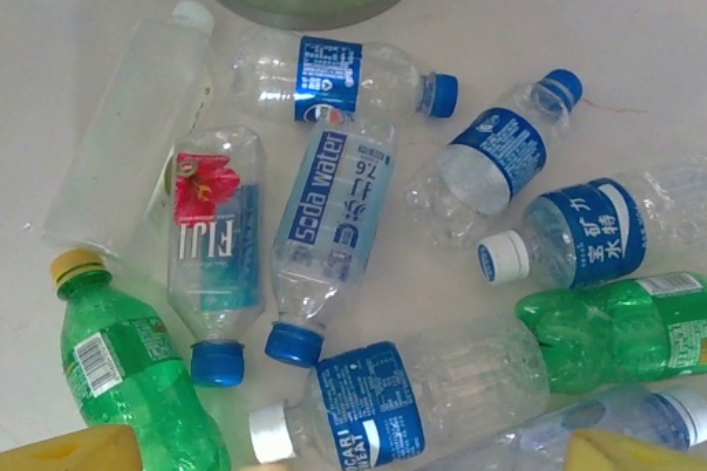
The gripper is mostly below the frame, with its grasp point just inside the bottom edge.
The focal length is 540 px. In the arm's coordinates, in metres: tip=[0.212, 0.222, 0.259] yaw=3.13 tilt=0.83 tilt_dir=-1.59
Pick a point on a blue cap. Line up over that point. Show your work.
Blue cap: at (297, 346)
Where the gripper would land: (348, 463)
Error right in the image ~ -0.030 m
Error up in the image ~ 0.063 m
Image right, in the arm's axes = (cos(yaw), sin(yaw)) = (cos(3.13), sin(3.13)) = (-1.000, 0.012)
Image up, in the arm's axes = (-sin(yaw), cos(yaw)) = (-0.012, -1.000)
Move = error right * image right + error up * image up = -0.030 * (-1.000, 0.012) + 0.063 * (-0.012, -1.000) = (0.029, -0.063) m
Goal = tip + move = (0.212, 0.222) + (0.029, -0.063) = (0.241, 0.159) m
Distance to move = sqrt(0.029**2 + (-0.063)**2) = 0.069 m
Lined up before the move (within 0.02 m)? 0.069 >= 0.02, so no
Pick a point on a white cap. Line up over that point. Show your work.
White cap: at (504, 257)
Where the gripper would land: (348, 463)
Error right in the image ~ 0.092 m
Error up in the image ~ 0.116 m
Image right, in the arm's axes = (cos(yaw), sin(yaw)) = (cos(3.13), sin(3.13)) = (-1.000, 0.012)
Image up, in the arm's axes = (-sin(yaw), cos(yaw)) = (-0.012, -1.000)
Move = error right * image right + error up * image up = 0.092 * (-1.000, 0.012) + 0.116 * (-0.012, -1.000) = (-0.093, -0.115) m
Goal = tip + move = (0.212, 0.222) + (-0.093, -0.115) = (0.119, 0.107) m
Distance to move = sqrt((-0.093)**2 + (-0.115)**2) = 0.148 m
Lined up before the move (within 0.02 m)? 0.148 >= 0.02, so no
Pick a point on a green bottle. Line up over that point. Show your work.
Green bottle: at (125, 374)
Where the gripper would land: (348, 463)
Error right in the image ~ -0.118 m
Error up in the image ~ 0.043 m
Image right, in the arm's axes = (cos(yaw), sin(yaw)) = (cos(3.13), sin(3.13)) = (-1.000, 0.012)
Image up, in the arm's axes = (-sin(yaw), cos(yaw)) = (-0.012, -1.000)
Move = error right * image right + error up * image up = -0.118 * (-1.000, 0.012) + 0.043 * (-0.012, -1.000) = (0.117, -0.044) m
Goal = tip + move = (0.212, 0.222) + (0.117, -0.044) = (0.329, 0.178) m
Distance to move = sqrt(0.117**2 + (-0.044)**2) = 0.125 m
Lined up before the move (within 0.02 m)? 0.125 >= 0.02, so no
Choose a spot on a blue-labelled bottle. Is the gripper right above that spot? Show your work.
Blue-labelled bottle: at (457, 192)
Where the gripper would land: (348, 463)
Error right in the image ~ 0.065 m
Error up in the image ~ 0.155 m
Image right, in the arm's axes = (cos(yaw), sin(yaw)) = (cos(3.13), sin(3.13)) = (-1.000, 0.012)
Image up, in the arm's axes = (-sin(yaw), cos(yaw)) = (-0.012, -1.000)
Move = error right * image right + error up * image up = 0.065 * (-1.000, 0.012) + 0.155 * (-0.012, -1.000) = (-0.067, -0.154) m
Goal = tip + move = (0.212, 0.222) + (-0.067, -0.154) = (0.145, 0.068) m
Distance to move = sqrt((-0.067)**2 + (-0.154)**2) = 0.168 m
Lined up (within 0.02 m)? 0.168 >= 0.02, so no
